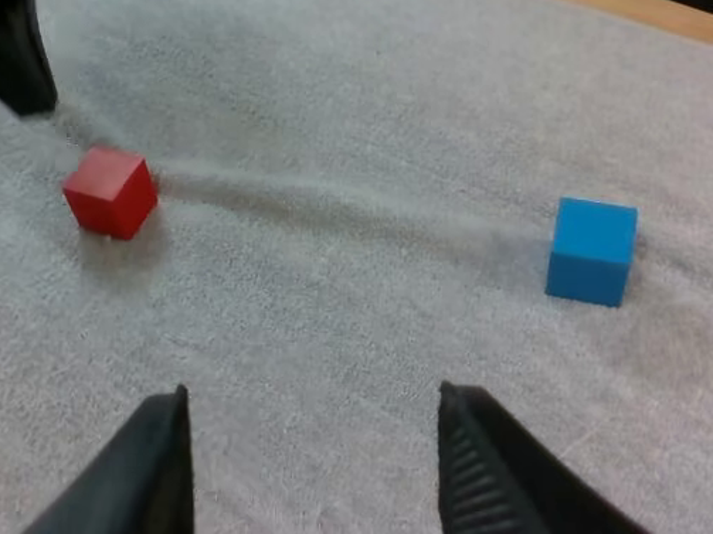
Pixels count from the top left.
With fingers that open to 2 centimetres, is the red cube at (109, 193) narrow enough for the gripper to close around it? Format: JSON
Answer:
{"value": false}
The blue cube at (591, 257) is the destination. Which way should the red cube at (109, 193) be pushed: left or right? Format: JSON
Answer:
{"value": "right"}
